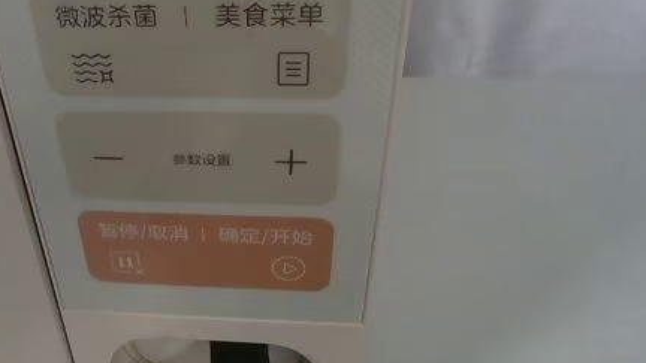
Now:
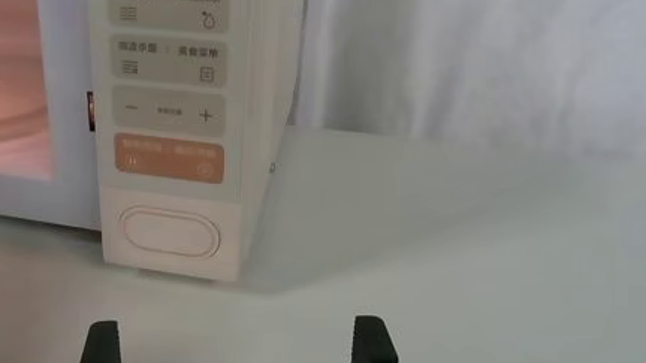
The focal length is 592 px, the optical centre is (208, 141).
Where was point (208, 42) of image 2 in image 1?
out of view
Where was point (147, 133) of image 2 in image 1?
[152, 209]
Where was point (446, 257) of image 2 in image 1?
out of view
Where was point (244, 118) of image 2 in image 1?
[384, 160]
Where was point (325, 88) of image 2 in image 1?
hidden
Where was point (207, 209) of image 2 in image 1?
[292, 334]
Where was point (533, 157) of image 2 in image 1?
out of view
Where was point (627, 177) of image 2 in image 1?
out of view
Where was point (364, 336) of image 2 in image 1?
on the gripper
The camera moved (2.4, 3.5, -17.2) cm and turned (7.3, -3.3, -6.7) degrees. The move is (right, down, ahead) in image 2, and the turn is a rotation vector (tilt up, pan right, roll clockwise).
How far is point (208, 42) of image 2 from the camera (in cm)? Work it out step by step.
Match in image 1: out of view, so can't triangulate
Depth ≈ 27.6 cm
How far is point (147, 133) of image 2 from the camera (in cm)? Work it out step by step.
Match in image 1: (152, 209)
Lens distortion: small
With the camera's turn undone = (152, 209) rotated by (-7.3, 3.3, 6.7) degrees = (173, 281)
Disparity in y = 281 - 133 = 148 px
Pixels from centre = 281 - 141 = 140 px
Depth = (focal length · move down - pixels from centre · move ahead) / disparity = (592 · 3.5 - 140 · (-17.2)) / 148 = (2072 - (-2408)) / 148 = 4480 / 148 = 30.3 cm
